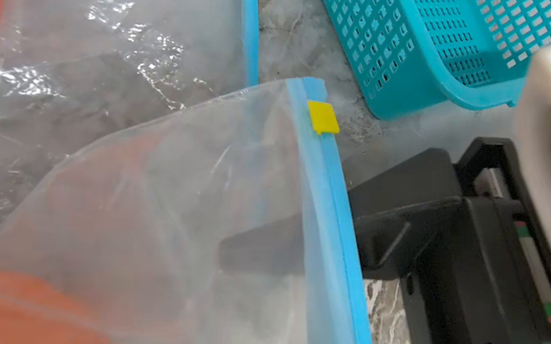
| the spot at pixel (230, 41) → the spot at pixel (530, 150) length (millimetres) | 260 |
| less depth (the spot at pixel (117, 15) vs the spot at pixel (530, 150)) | spot at pixel (530, 150) |
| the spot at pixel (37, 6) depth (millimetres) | 265 |
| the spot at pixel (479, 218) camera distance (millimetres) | 114 |
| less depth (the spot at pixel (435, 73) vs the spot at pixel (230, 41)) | spot at pixel (435, 73) |
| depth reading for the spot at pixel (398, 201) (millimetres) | 124 |
